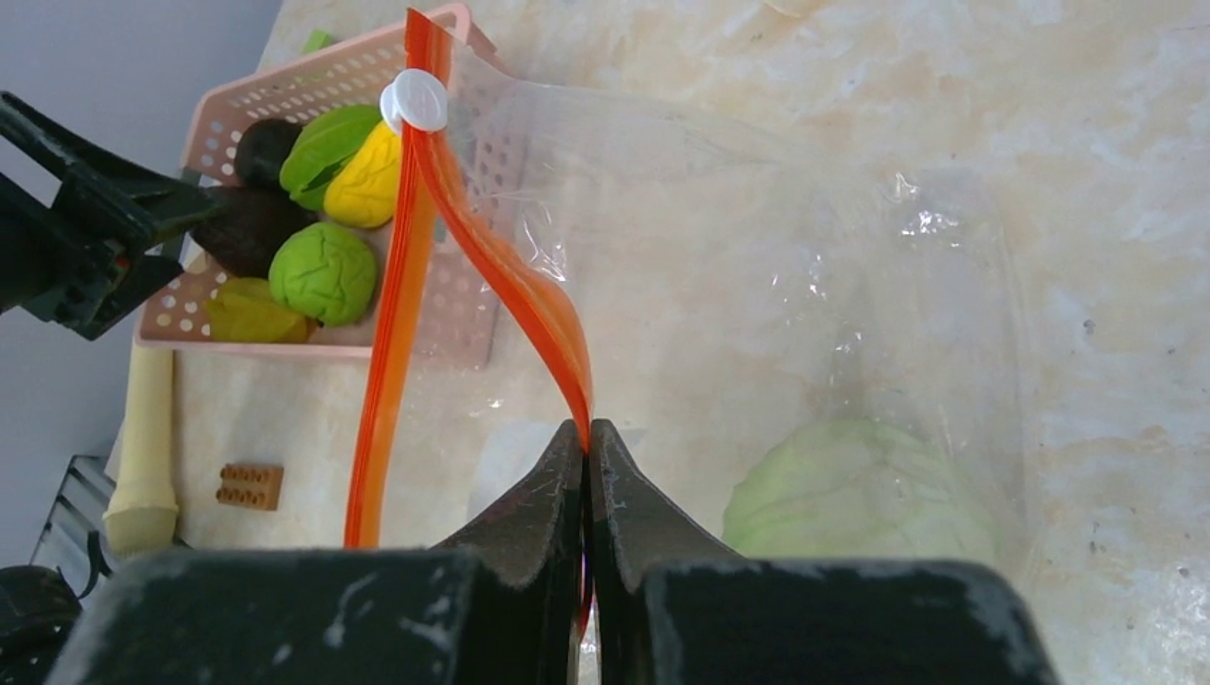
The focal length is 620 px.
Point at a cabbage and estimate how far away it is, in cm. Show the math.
Location: (851, 493)
Edges: (736, 486), (976, 493)
Size in the image = √((976 - 736)² + (493 - 486)²) = 240 px
True size ≈ 9.8 cm
Depth = focal length · true size / size in the image = 620 · 9.8 / 240 = 25.3 cm
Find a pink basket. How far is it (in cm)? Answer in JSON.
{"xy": [341, 74], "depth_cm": 43.1}
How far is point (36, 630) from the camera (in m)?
0.357
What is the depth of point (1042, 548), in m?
0.230
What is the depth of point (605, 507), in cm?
9.1
